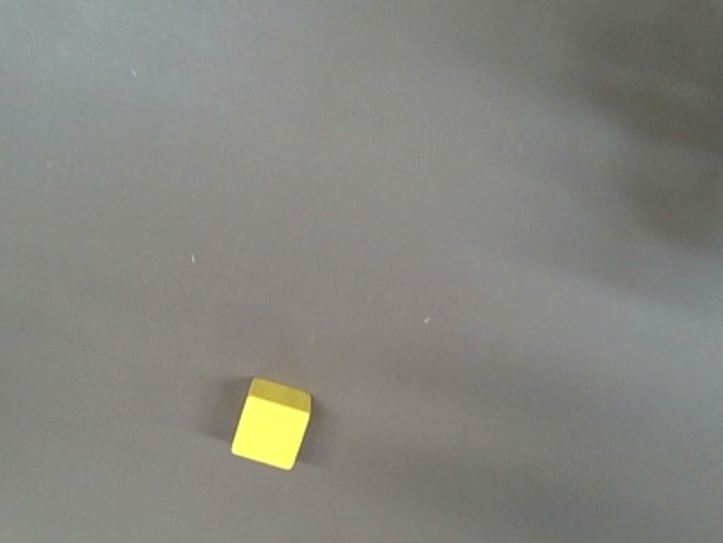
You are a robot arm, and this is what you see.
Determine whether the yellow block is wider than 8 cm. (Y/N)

N

